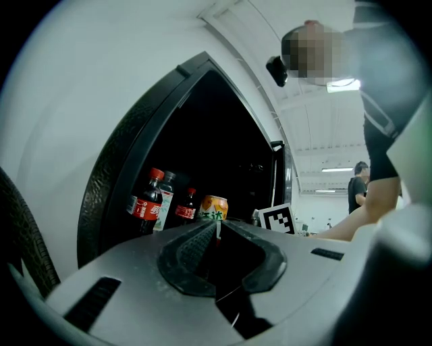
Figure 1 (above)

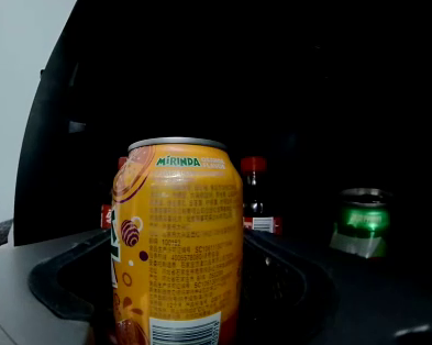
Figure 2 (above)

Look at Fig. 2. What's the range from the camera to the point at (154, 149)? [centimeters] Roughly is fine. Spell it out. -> Six centimetres.
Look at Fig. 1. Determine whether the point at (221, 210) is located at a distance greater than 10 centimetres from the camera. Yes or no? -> Yes.
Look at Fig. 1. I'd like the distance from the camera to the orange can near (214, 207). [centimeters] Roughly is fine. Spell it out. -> Twenty centimetres.
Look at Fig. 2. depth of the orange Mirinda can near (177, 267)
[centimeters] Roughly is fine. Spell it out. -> Six centimetres.
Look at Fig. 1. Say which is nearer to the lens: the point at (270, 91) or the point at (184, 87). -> The point at (184, 87).
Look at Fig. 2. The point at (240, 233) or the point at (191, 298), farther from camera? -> The point at (240, 233).
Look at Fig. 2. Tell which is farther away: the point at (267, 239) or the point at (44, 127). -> The point at (44, 127).
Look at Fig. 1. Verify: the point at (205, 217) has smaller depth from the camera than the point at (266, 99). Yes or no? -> Yes.
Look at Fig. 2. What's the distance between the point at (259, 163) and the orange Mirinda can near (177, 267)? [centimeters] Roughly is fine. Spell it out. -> Fifteen centimetres.
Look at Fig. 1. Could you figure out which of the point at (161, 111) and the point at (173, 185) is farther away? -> The point at (173, 185).
